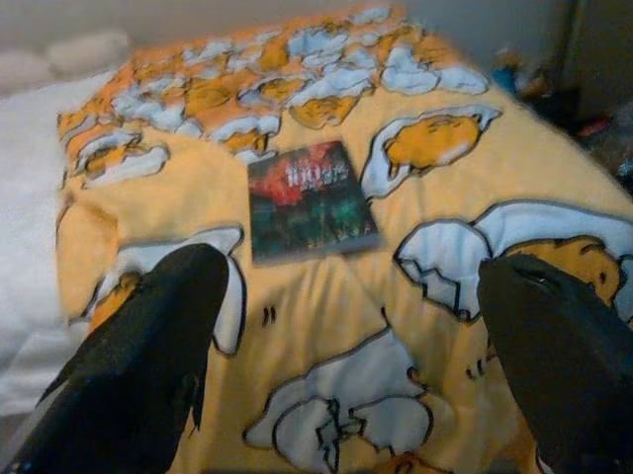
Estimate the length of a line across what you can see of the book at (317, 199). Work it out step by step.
Actual span: about 13.7 cm
Opposite edges: (250, 208), (362, 194)
Span in the image = sqrt((362 - 250)^2 + (208 - 194)^2) = 113 px
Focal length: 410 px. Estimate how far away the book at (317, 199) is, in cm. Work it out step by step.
Distance from the camera = focal length * actual span / span in the image = 410 * 13.7 / 113 = 49.7 cm
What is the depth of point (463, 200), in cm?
45.0
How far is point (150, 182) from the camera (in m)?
0.545
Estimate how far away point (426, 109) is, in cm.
61.6
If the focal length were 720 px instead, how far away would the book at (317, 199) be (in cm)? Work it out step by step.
Distance from the camera = focal length * actual span / span in the image = 720 * 13.7 / 113 = 87.3 cm
